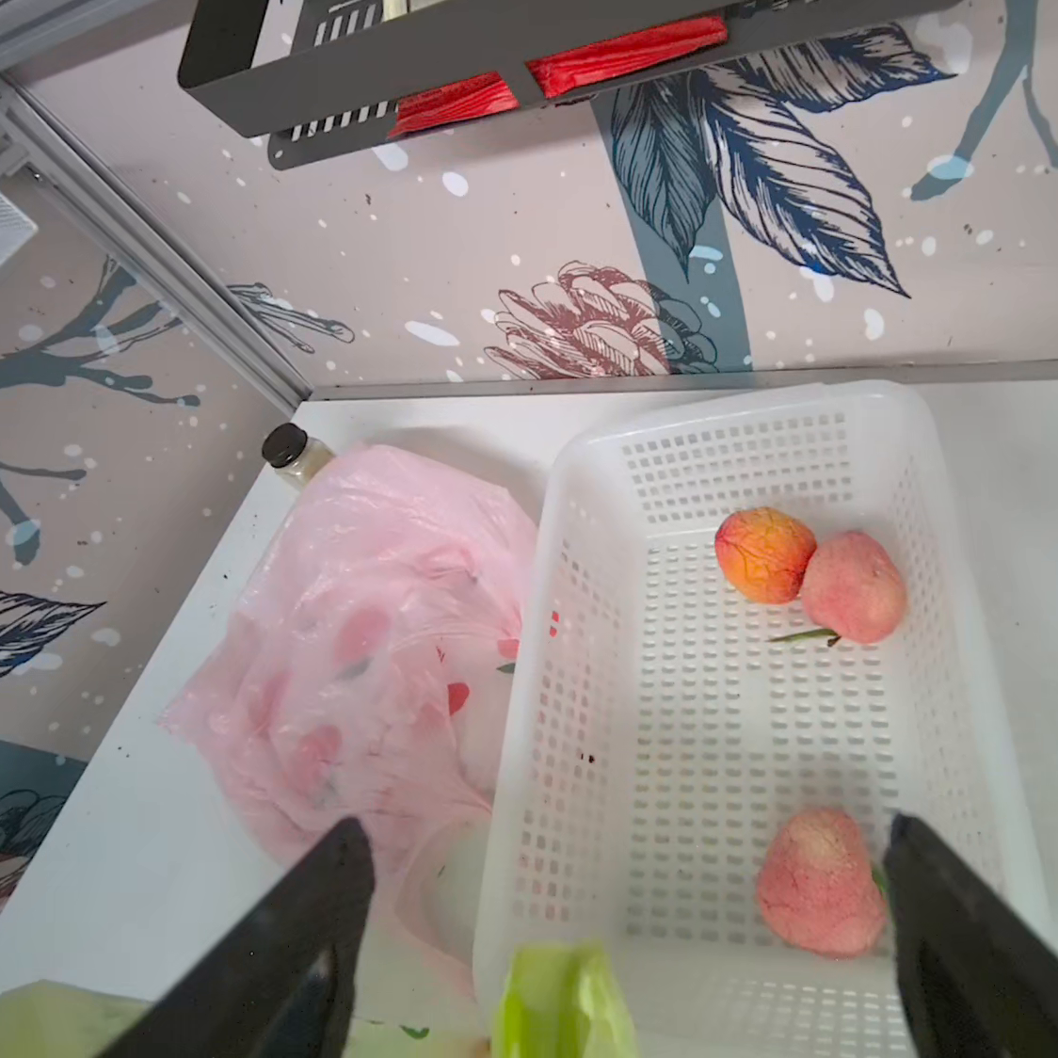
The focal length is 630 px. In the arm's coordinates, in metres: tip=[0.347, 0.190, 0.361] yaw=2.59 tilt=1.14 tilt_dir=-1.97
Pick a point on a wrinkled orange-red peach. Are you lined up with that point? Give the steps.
Wrinkled orange-red peach: pixel (823, 906)
Spot straight below the gripper: (808, 964)
Error right in the picture ≈ 0.015 m
Error up in the picture ≈ 0.020 m
Picture right, in the arm's axes = (cos(yaw), sin(yaw)) = (cos(2.59), sin(2.59)) = (-0.852, 0.524)
Picture up, in the arm's axes = (-sin(yaw), cos(yaw)) = (-0.524, -0.852)
Move = error right · picture right + error up · picture up = 0.015 · (-0.852, 0.524) + 0.020 · (-0.524, -0.852) = (-0.023, -0.009) m
New position = tip + move = (0.347, 0.190) + (-0.023, -0.009) = (0.324, 0.181) m
Length of the move = √((-0.023)² + (-0.009)²) = 0.025 m
Lined up (within 0.02 m)? 0.025 ≥ 0.02, so no
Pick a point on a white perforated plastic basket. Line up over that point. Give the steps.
White perforated plastic basket: pixel (685, 730)
Spot straight below the gripper: (808, 964)
Error right in the picture ≈ -0.065 m
Error up in the picture ≈ 0.126 m
Picture right, in the arm's axes = (cos(yaw), sin(yaw)) = (cos(2.59), sin(2.59)) = (-0.852, 0.524)
Picture up, in the arm's axes = (-sin(yaw), cos(yaw)) = (-0.524, -0.852)
Move = error right · picture right + error up · picture up = -0.065 · (-0.852, 0.524) + 0.126 · (-0.524, -0.852) = (-0.011, -0.141) m
New position = tip + move = (0.347, 0.190) + (-0.011, -0.141) = (0.336, 0.049) m
Length of the move = √((-0.011)² + (-0.141)²) = 0.141 m
Lined up already (within 0.02 m)? 0.141 ≥ 0.02, so no
